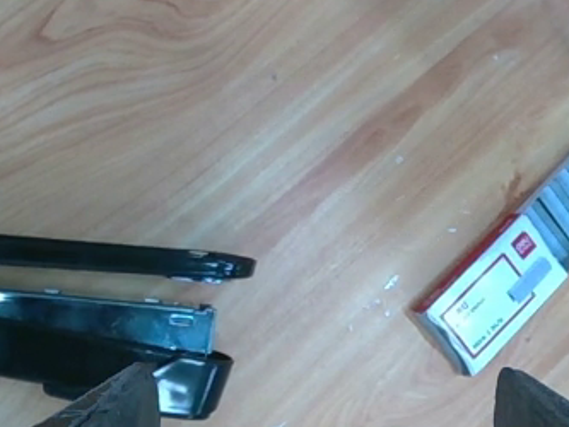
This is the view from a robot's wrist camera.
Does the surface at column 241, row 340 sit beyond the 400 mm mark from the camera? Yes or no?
No
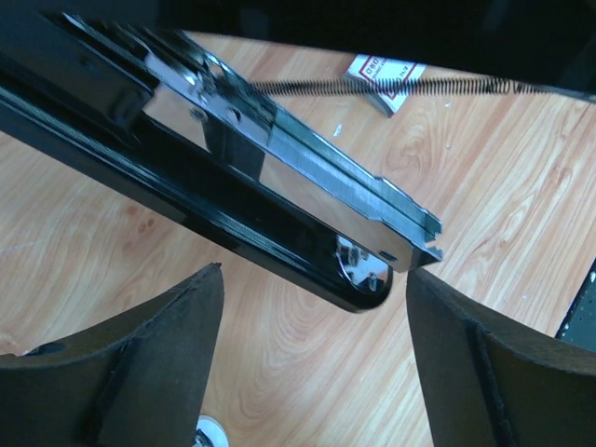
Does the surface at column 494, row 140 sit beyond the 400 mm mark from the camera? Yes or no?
No
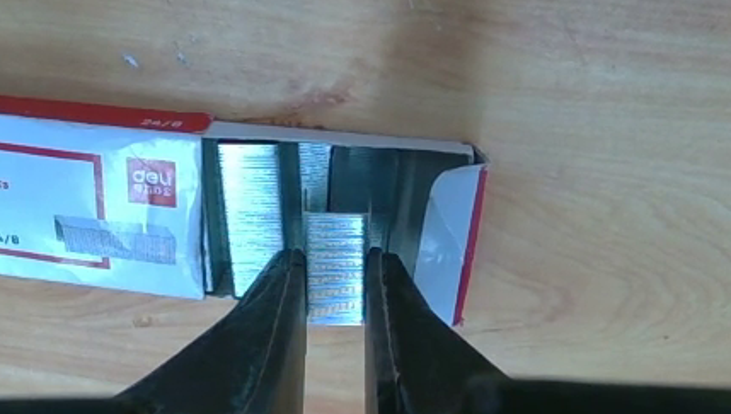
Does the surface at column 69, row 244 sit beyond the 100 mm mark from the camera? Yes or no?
Yes
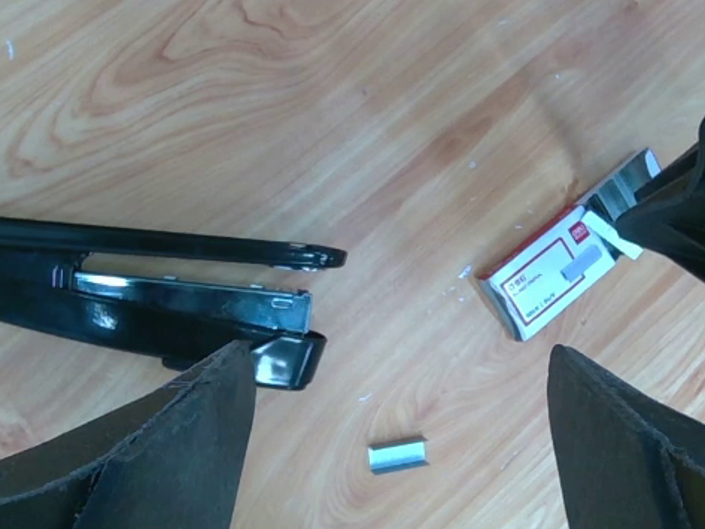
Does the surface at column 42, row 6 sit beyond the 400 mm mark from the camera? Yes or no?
No
